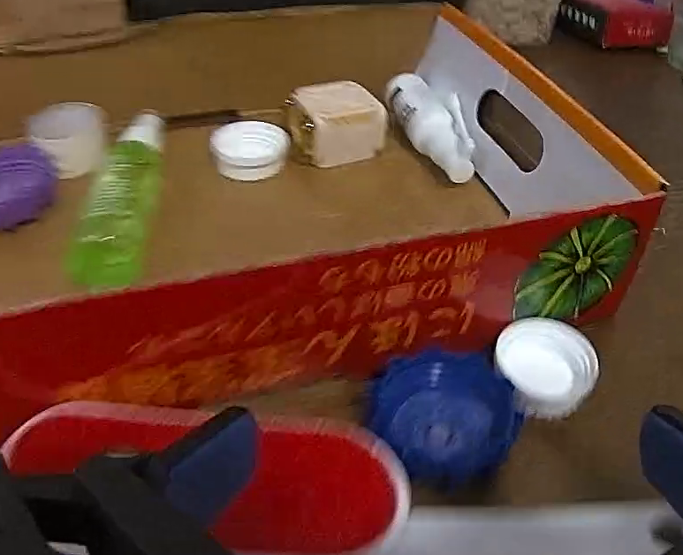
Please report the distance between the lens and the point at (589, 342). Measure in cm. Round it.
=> 28 cm
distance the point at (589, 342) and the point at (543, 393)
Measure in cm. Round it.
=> 6 cm
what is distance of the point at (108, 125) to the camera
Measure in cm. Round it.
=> 38 cm
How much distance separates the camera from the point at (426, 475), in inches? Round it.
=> 8 in
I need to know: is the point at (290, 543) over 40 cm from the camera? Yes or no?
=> no
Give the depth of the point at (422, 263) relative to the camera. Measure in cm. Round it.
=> 22 cm
